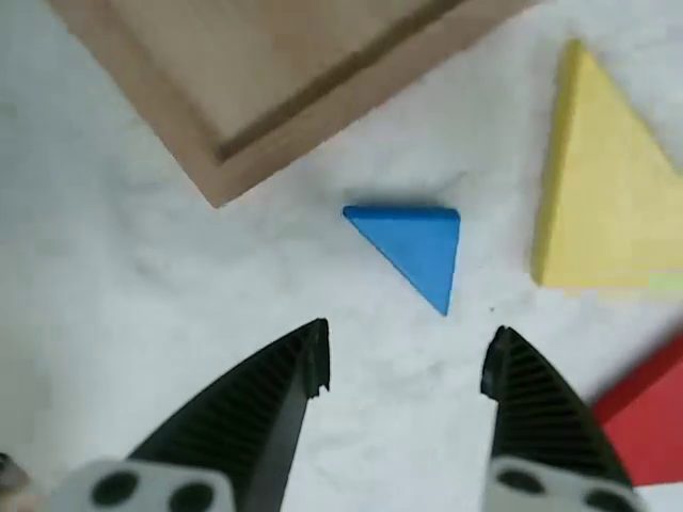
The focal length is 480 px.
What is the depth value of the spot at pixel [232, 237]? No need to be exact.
~16 cm

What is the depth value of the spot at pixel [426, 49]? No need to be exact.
~14 cm

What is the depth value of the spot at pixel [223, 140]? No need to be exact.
~14 cm

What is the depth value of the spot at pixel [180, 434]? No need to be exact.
~9 cm

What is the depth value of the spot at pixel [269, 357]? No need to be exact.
~11 cm

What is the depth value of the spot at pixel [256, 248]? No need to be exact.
~17 cm

